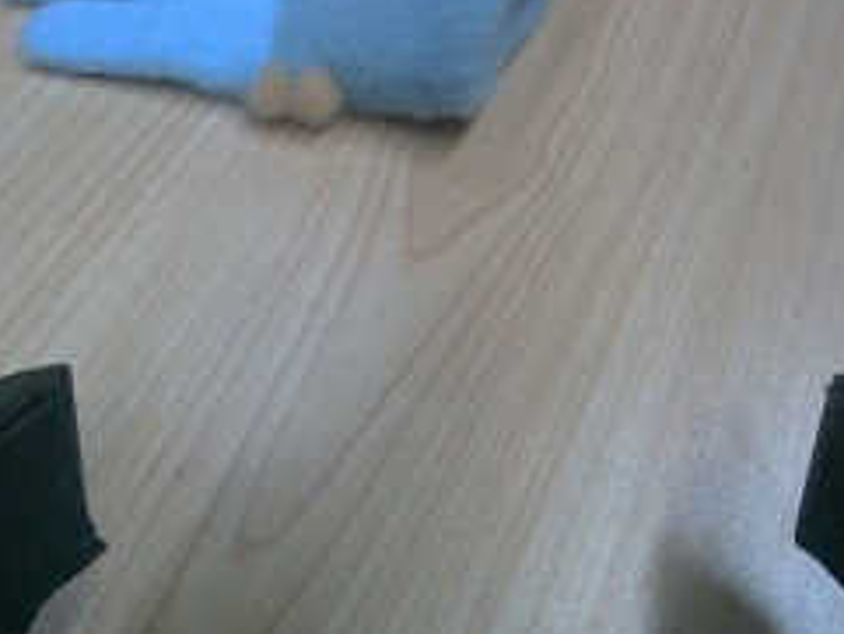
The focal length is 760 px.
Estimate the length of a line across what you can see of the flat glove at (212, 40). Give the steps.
Actual size ≈ 10.8 cm
Edge pixels: (22, 40), (523, 40)
Size in the image = 523 - 22 = 501 px
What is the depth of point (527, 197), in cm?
14.2
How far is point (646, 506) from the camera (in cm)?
11.0
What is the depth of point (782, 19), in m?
0.168
